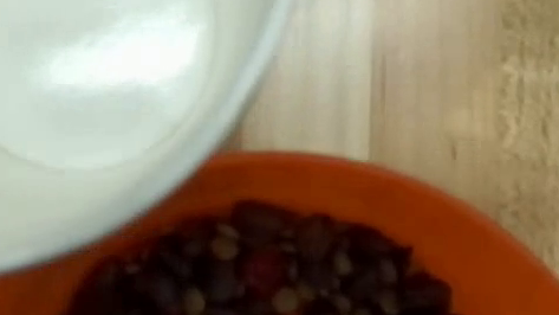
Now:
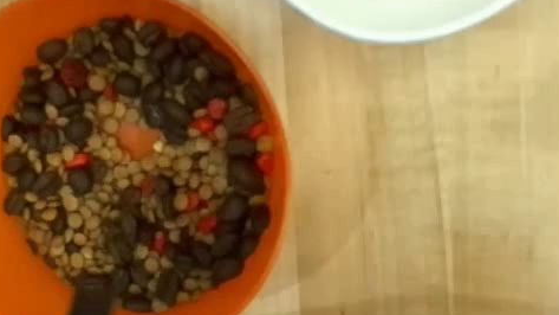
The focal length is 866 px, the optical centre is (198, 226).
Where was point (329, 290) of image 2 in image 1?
out of view
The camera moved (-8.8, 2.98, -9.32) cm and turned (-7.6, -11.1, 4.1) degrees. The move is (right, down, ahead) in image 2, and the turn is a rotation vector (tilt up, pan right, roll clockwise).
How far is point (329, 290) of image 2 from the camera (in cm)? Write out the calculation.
In image 1: out of view, so can't triangulate
Estimated depth ~ 30.9 cm
